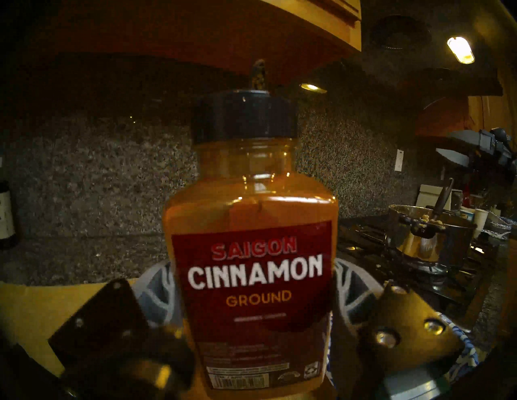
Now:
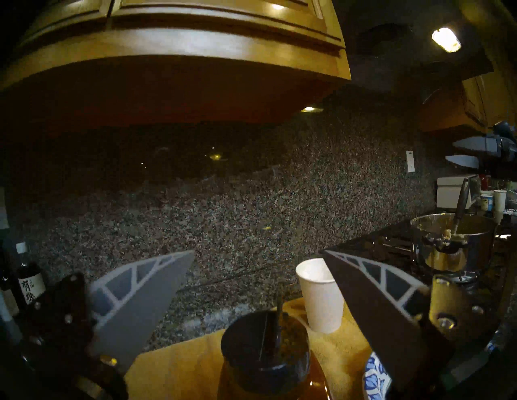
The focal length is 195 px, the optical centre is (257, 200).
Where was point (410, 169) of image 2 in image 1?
[397, 168]
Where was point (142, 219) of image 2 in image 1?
[119, 152]
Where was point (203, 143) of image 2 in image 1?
[198, 87]
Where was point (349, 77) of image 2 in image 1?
[359, 49]
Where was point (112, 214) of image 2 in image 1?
[90, 141]
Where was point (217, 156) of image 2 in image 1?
hidden
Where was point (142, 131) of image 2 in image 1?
[138, 61]
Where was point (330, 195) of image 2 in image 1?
[316, 171]
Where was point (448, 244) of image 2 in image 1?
[424, 226]
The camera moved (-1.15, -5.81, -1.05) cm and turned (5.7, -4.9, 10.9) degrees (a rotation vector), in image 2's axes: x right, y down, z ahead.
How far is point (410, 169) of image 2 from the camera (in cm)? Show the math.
Same point in image 1: (397, 168)
Lens distortion: too large to triangulate
Estimated depth ≈ 92.6 cm
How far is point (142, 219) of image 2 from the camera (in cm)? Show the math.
Same point in image 1: (119, 152)
Lens distortion: too large to triangulate
Estimated depth ≈ 47.4 cm
